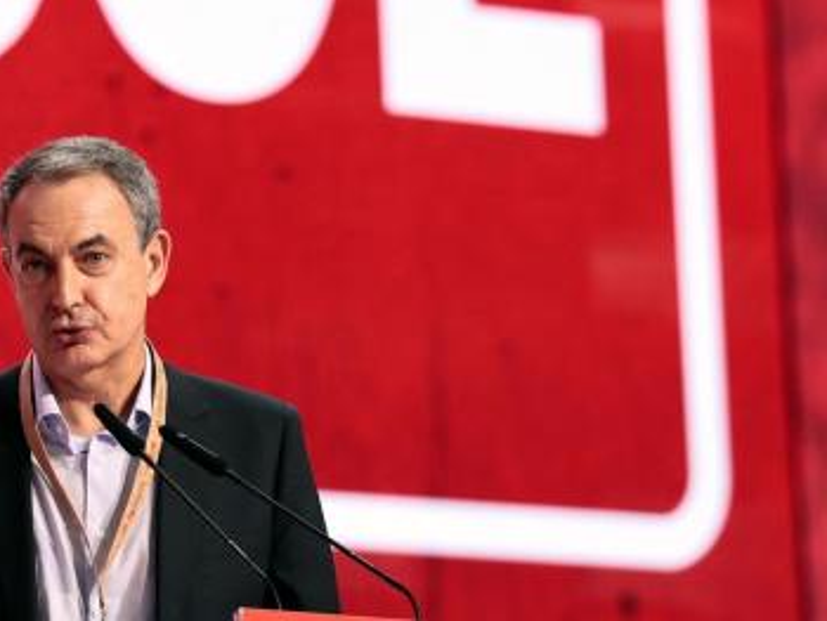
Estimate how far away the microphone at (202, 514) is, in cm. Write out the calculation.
Edge pixels: (95, 406), (281, 597)
Real span parallel to the image plane ≈ 27.3 cm
Apparent span = √((281 - 95)² + (597 - 406)²) = 267 px
Focal length ≈ 7240 px
Depth = focal length × real span / apparent span = 7240 × 27.3 / 267 = 740.3 cm
